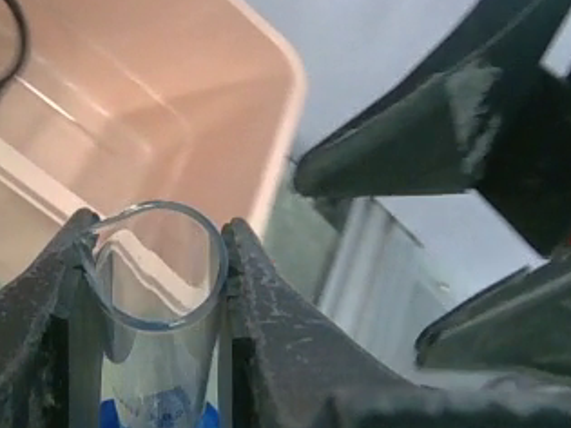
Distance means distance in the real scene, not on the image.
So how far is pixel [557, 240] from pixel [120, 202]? 36.3 cm
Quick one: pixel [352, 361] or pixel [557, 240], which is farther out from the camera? Pixel [557, 240]
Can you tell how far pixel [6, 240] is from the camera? 40.0 cm
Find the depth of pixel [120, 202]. 55.5 cm
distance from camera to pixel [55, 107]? 54.0 cm
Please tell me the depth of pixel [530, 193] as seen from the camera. 26.1 cm
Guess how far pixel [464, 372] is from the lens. 19.3 cm
